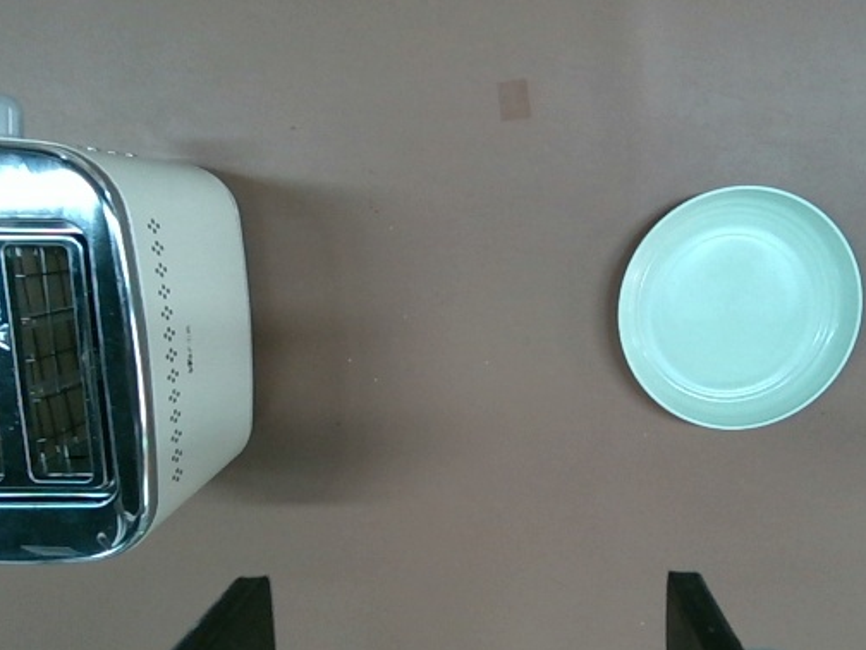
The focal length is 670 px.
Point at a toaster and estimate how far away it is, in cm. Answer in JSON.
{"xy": [167, 348], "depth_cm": 40.5}
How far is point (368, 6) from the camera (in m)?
0.512
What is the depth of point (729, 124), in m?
0.531
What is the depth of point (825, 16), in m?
0.517
